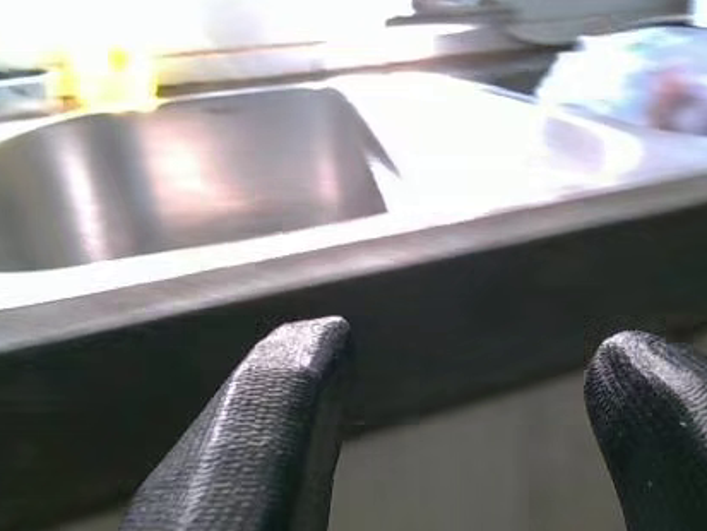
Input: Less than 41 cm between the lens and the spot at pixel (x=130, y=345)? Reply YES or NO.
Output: YES
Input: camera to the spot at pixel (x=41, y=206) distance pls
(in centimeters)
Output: 62.1 cm
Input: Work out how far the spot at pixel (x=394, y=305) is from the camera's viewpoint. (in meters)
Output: 0.271 m
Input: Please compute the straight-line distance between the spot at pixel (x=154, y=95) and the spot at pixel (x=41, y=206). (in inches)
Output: 6.6 in
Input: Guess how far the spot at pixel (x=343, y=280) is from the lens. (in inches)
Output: 10.4 in
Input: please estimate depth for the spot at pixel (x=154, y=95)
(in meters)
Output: 0.720 m
